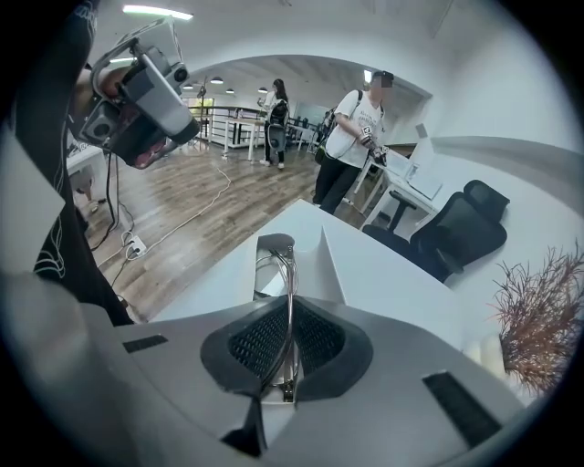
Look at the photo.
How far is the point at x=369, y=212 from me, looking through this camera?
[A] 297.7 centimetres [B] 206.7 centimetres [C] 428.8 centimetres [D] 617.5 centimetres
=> B
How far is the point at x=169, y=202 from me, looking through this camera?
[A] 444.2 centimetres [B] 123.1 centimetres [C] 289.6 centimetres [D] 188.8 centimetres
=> B
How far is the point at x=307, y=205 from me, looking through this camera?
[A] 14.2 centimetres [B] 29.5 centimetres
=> B
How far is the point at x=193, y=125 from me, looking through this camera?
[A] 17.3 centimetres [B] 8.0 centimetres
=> B
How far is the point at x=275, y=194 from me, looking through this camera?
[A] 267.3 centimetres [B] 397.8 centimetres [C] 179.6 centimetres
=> C
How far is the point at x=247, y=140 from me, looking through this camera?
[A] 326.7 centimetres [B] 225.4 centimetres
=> A
